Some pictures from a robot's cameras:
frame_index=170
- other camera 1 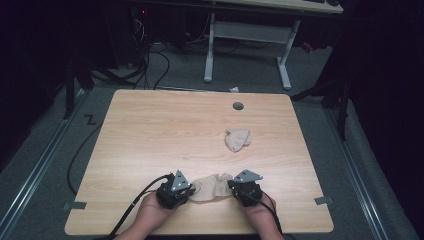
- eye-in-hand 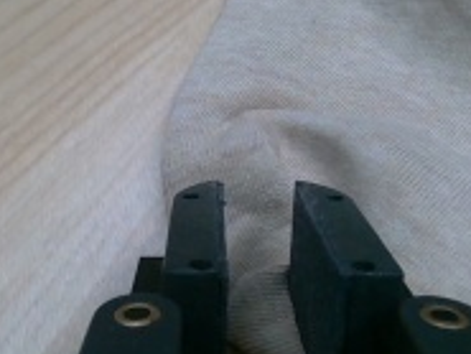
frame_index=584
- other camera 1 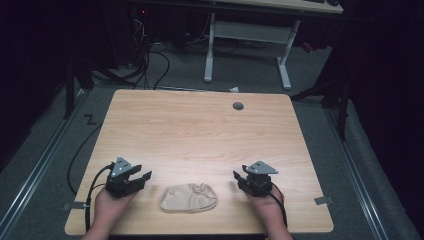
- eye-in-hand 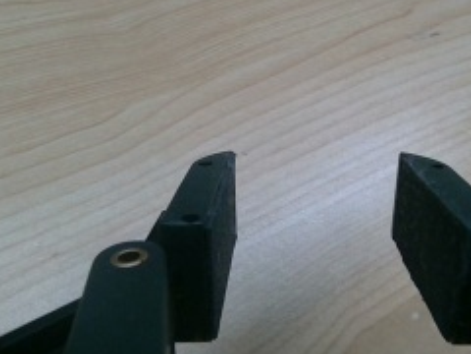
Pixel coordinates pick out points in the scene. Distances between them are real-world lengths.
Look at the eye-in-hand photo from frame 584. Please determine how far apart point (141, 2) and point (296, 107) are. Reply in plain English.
~10.3 centimetres
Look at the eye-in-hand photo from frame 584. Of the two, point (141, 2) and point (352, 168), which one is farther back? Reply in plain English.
Point (141, 2) sits farther back.
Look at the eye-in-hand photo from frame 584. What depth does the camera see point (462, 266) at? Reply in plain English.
It's 7.0 centimetres away.
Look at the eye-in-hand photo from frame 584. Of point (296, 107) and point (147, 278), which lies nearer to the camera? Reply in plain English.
The nearer one is point (147, 278).
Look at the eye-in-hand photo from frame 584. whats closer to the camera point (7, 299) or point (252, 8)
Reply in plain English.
Point (7, 299).
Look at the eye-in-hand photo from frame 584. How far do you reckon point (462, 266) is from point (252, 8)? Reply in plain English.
Close to 18.3 centimetres.
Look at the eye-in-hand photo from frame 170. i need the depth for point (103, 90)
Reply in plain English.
Around 13.8 centimetres.
